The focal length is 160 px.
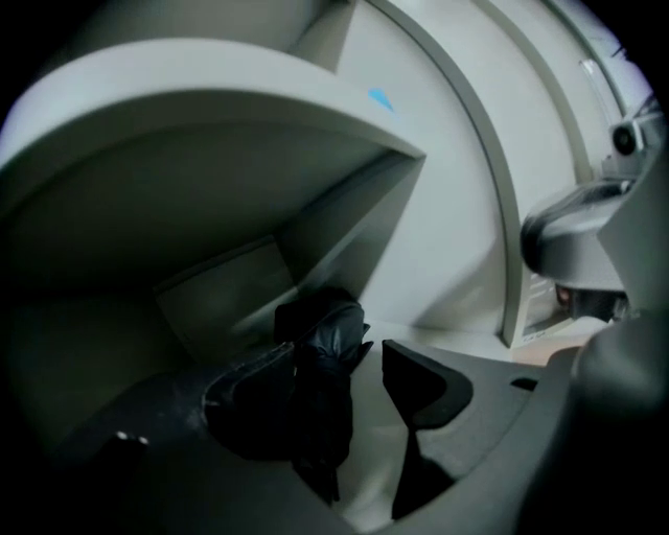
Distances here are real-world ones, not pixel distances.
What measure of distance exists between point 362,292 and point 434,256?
0.123 meters

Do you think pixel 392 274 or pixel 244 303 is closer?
pixel 392 274

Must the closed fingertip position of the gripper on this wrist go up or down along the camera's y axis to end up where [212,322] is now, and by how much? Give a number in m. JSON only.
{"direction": "down", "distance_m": 0.062}

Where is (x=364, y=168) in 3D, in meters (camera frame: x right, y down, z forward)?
(0.028, -0.098, 0.143)

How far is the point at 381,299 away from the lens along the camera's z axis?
8.73 inches

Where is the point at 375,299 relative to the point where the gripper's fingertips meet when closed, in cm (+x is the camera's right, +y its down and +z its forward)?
(5.1, -0.4, 11.9)

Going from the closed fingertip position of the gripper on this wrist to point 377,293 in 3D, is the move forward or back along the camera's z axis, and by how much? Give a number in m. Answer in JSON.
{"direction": "forward", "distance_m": 0.110}

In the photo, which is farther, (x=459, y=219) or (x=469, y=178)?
(x=459, y=219)

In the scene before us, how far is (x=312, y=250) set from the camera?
0.914ft

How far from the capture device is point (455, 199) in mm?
109

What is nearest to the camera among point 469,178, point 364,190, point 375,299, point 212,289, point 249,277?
point 469,178

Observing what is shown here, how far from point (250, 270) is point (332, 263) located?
203 millimetres

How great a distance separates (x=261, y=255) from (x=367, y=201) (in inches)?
11.09

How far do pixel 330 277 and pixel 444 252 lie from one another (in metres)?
0.186

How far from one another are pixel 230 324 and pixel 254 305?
0.219 ft

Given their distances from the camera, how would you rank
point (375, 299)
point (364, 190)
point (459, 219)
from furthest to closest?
point (375, 299)
point (364, 190)
point (459, 219)

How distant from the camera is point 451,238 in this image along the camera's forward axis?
12.5cm

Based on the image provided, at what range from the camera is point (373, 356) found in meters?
0.181

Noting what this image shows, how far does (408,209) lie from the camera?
0.142 m

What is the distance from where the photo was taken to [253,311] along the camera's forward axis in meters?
0.325

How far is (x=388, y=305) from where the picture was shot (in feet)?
0.714

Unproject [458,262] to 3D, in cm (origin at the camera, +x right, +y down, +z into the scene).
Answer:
(11.6, -0.3, 12.9)

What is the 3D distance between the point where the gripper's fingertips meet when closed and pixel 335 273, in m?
0.160

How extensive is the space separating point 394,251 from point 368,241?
0.035m

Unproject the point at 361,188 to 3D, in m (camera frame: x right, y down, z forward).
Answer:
(0.028, -0.087, 0.165)

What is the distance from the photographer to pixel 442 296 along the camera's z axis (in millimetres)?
155

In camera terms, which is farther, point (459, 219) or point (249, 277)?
point (249, 277)
